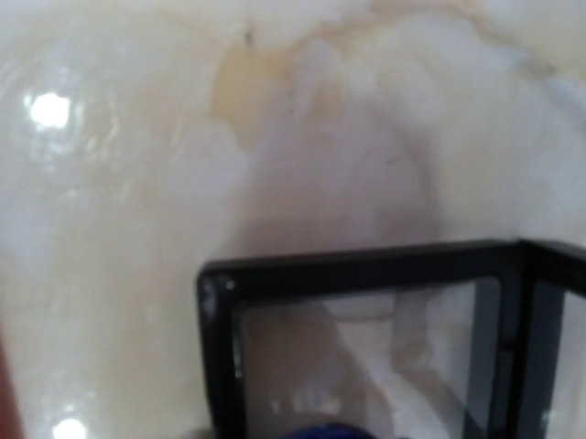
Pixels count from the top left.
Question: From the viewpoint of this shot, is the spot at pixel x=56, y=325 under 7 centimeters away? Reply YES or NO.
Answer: NO

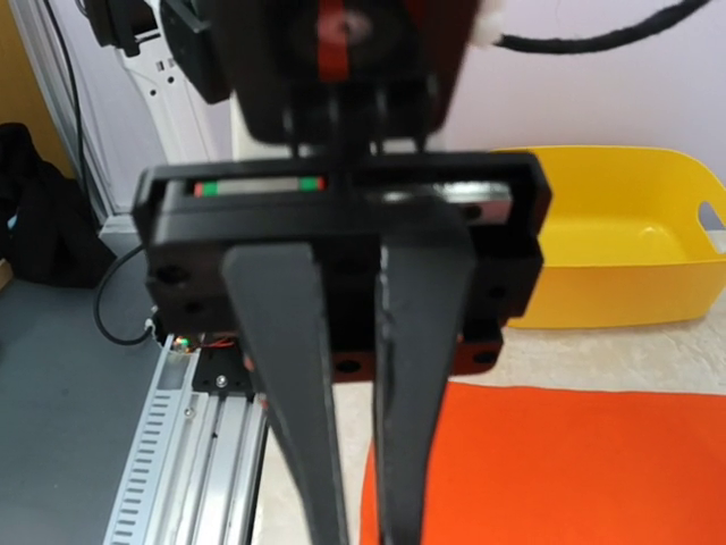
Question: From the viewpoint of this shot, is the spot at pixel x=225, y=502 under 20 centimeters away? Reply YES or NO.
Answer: NO

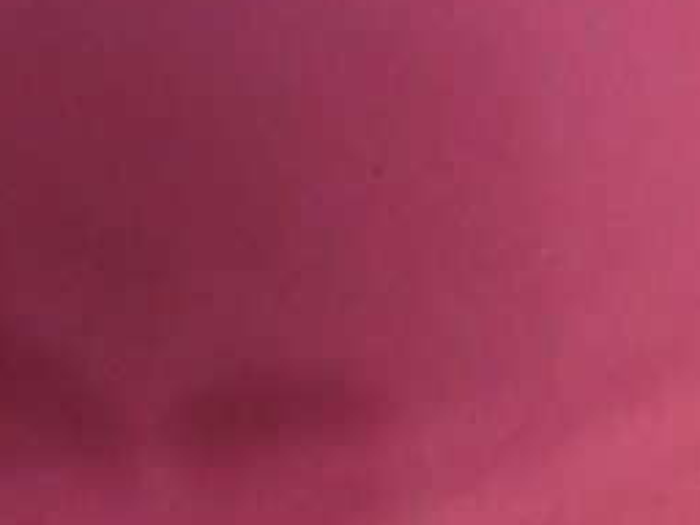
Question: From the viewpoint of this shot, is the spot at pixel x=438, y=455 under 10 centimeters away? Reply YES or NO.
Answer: NO

